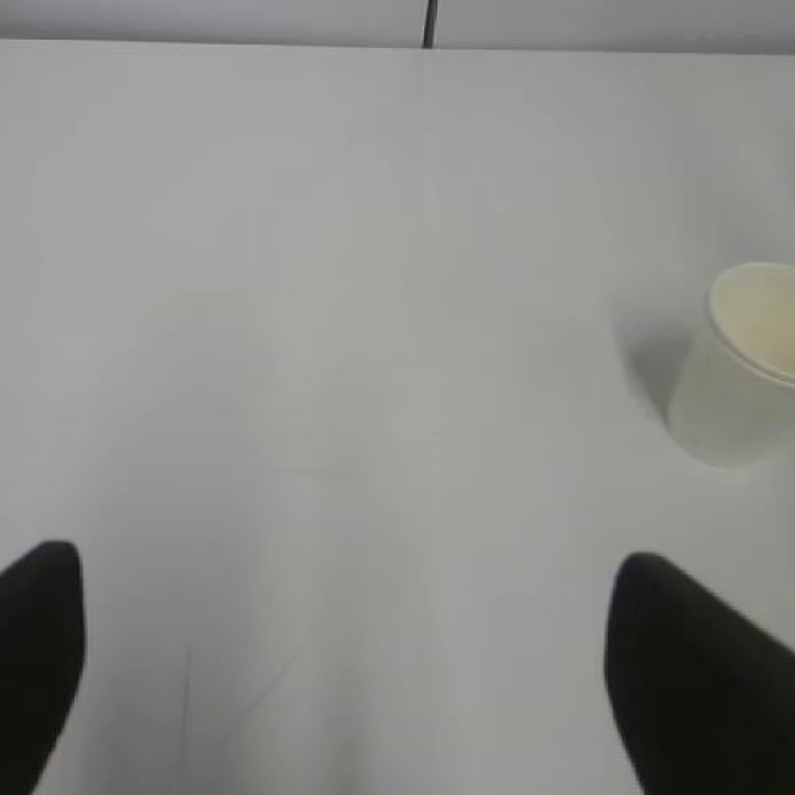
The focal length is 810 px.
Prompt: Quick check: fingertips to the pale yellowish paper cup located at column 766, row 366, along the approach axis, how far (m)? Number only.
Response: 0.23

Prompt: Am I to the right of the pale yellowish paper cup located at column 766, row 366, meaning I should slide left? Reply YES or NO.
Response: NO

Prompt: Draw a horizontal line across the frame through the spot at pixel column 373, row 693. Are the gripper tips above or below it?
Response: above

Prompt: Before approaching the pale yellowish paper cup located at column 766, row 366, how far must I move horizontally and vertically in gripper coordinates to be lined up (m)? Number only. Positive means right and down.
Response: [0.18, 0.05]

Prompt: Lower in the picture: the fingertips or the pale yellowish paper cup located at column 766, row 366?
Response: the fingertips

